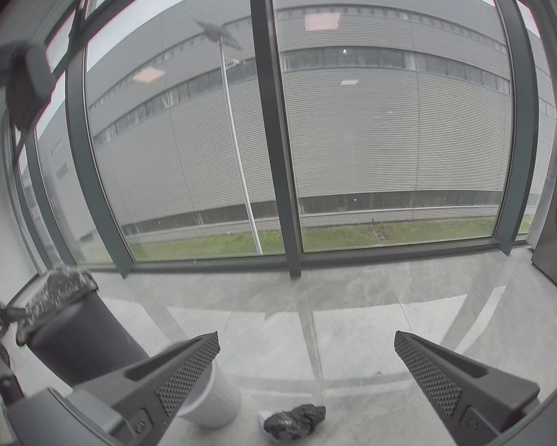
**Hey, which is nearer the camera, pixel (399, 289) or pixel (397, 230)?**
Pixel (399, 289)

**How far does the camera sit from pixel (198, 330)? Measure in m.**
0.755 meters

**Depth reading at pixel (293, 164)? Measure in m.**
0.875 meters

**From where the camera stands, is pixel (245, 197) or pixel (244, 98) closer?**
Pixel (244, 98)

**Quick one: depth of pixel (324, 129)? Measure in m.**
0.785 meters

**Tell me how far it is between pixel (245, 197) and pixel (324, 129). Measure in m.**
0.527 meters

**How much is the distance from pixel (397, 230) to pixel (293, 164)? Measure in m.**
0.695 meters

